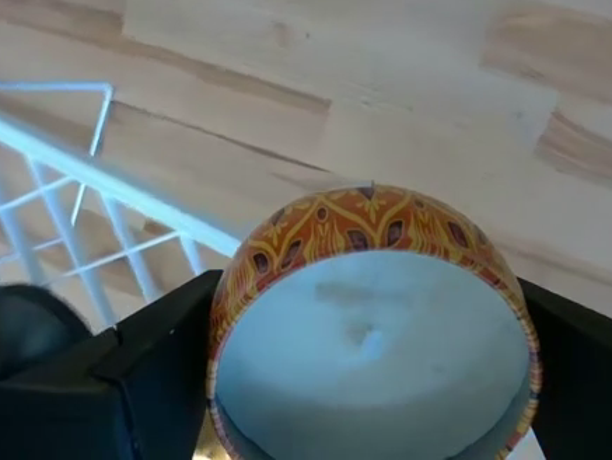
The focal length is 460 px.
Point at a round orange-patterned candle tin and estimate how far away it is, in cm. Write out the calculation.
Pixel: (376, 347)
Opposite edges: (212, 322), (531, 322)
Span in the image = 531 - 212 = 319 px
Physical span ≈ 5.7 cm
Depth = focal length · physical span / span in the image = 460 · 5.7 / 319 = 8.2 cm
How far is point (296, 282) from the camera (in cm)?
8.0
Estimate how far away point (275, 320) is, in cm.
8.3
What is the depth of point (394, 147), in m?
0.290
